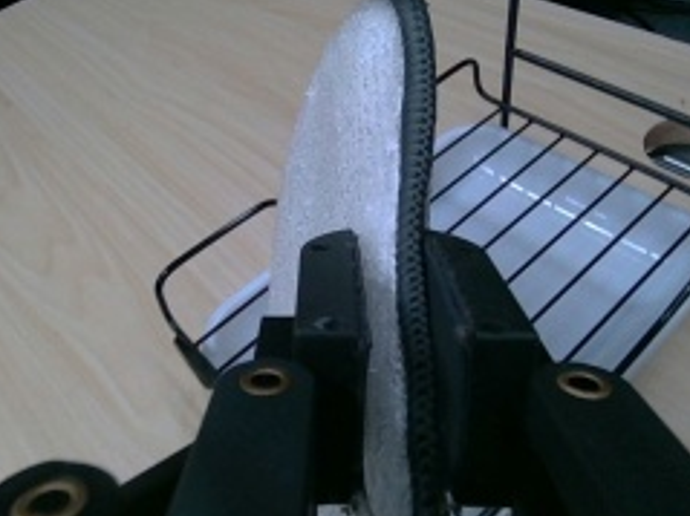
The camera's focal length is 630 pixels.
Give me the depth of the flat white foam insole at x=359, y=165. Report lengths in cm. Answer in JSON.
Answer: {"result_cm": 12.8}
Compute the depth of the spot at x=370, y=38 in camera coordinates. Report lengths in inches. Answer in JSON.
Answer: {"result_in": 5.9}
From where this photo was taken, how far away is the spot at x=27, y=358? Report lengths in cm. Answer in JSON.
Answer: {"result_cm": 29.6}
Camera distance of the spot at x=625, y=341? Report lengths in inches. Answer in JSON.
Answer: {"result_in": 9.8}
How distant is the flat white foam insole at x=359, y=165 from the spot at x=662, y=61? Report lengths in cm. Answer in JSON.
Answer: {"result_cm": 32.5}
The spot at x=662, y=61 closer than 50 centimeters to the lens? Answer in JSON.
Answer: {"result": true}
